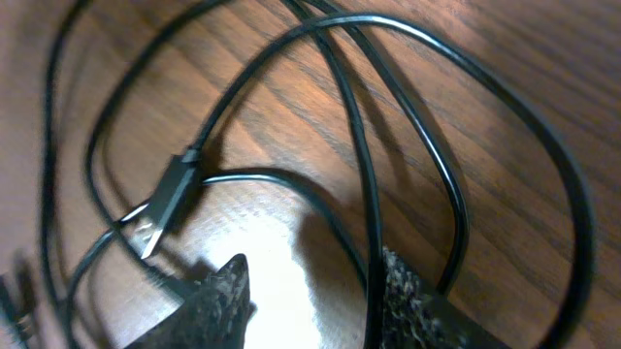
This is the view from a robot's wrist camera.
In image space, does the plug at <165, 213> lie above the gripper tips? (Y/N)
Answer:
Y
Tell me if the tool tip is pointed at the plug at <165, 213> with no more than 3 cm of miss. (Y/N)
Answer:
N
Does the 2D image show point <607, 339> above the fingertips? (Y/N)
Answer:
N
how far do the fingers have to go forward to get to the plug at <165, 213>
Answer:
3.2 cm
